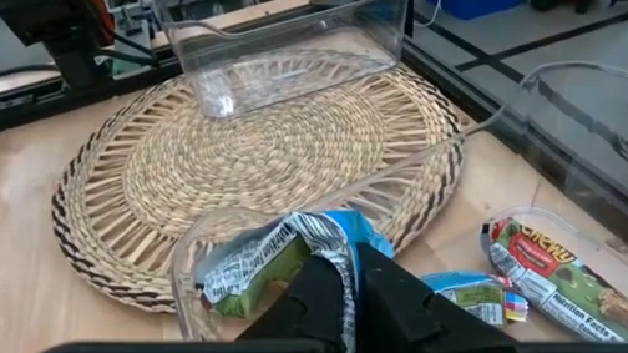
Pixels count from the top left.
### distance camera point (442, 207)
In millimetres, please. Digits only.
301

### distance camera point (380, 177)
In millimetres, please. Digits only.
327

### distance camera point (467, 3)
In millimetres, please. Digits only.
2465

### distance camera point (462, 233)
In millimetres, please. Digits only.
282

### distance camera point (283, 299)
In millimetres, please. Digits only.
72

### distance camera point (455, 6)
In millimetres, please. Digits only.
2541

